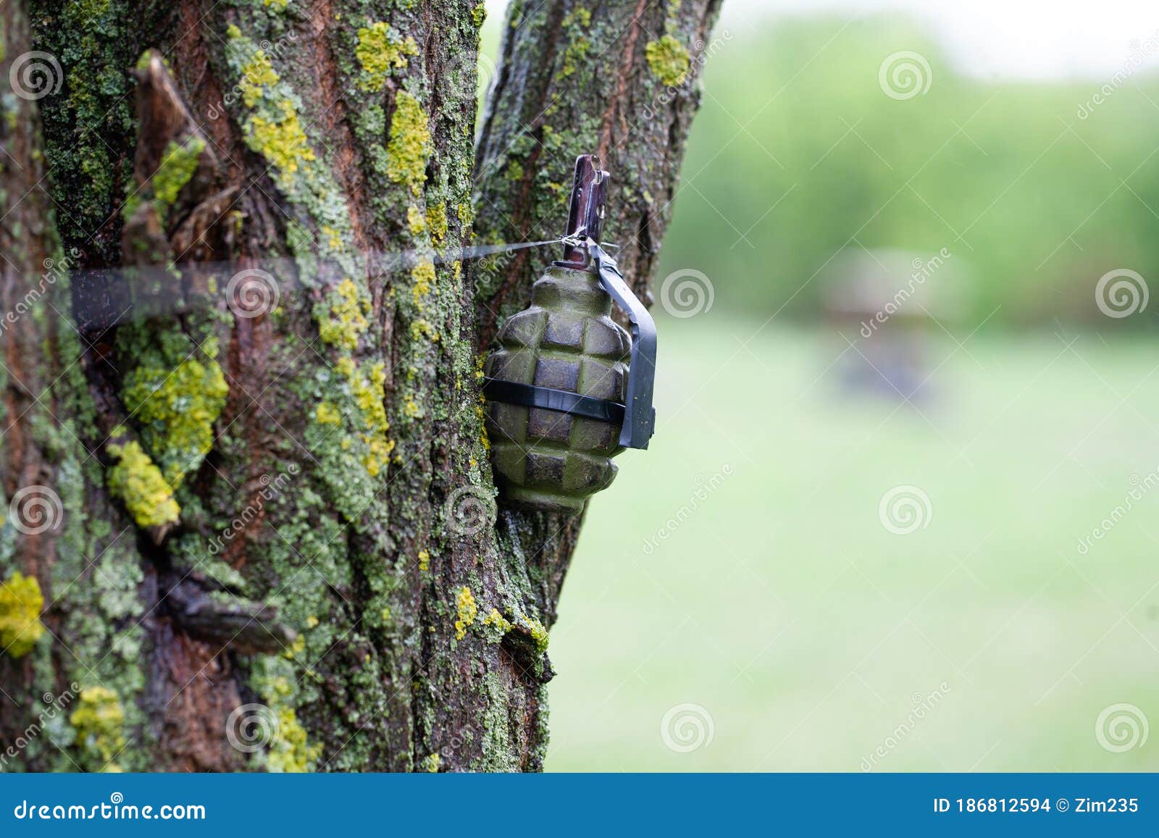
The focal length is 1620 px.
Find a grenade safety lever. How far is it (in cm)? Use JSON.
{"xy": [639, 353], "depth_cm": 55.4}
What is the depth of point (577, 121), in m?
0.615
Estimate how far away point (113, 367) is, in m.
0.493
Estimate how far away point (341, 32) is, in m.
0.508
